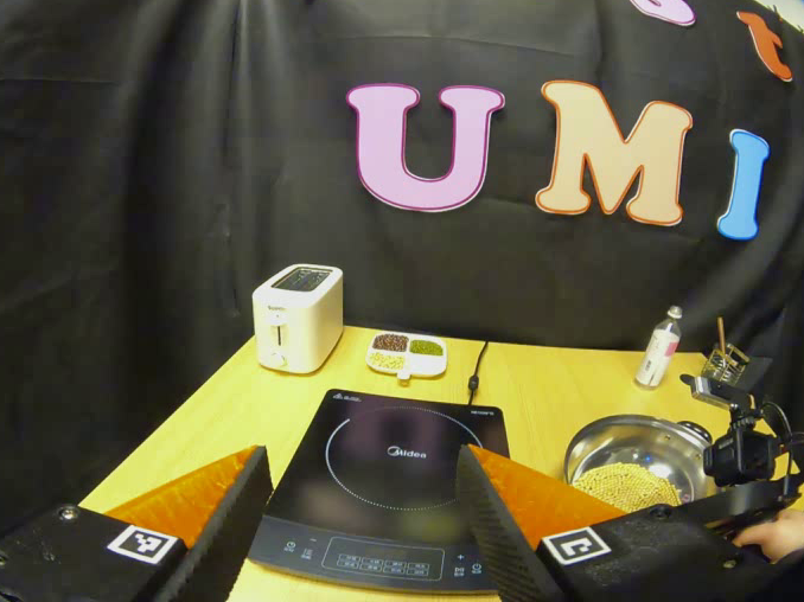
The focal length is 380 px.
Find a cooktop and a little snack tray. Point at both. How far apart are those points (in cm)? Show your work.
Cooktop: at (384, 486), depth ≈ 37.0 cm
Little snack tray: at (406, 352), depth ≈ 72.2 cm
Offset across the image ≈ 12.1 cm
Depth offset = 72.2 - 37.0 = 35.2 cm
Total distance = √(offset across the image² + depth offset²) = √(12.1² + 35.2²) = 37.2 cm
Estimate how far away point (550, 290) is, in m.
0.727
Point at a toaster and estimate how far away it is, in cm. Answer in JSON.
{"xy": [297, 319], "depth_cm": 60.8}
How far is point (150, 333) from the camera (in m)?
0.706
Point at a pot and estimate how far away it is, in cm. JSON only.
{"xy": [637, 459], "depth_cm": 36.4}
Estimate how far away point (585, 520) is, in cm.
7.3
